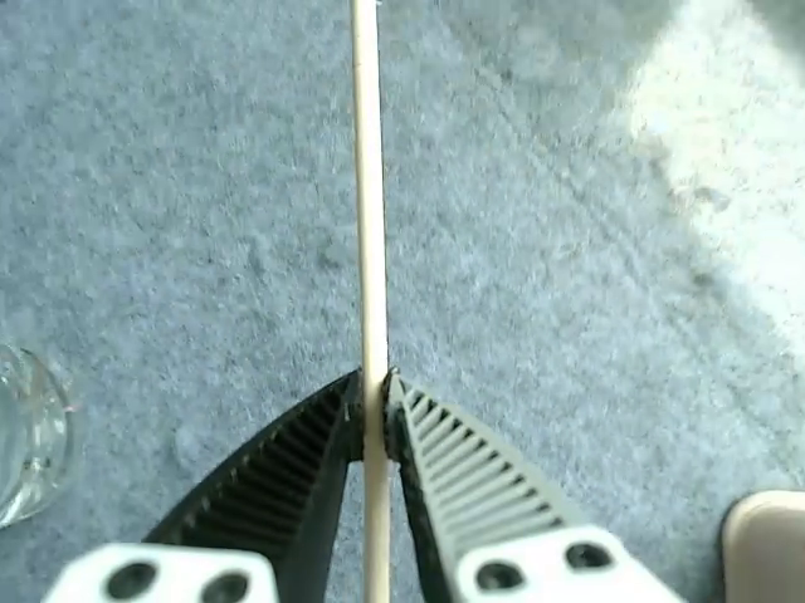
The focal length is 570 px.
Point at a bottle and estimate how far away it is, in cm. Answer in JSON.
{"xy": [40, 446], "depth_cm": 18.4}
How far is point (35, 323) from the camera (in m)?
0.221
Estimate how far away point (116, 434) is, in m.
0.213
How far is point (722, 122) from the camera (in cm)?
22.2
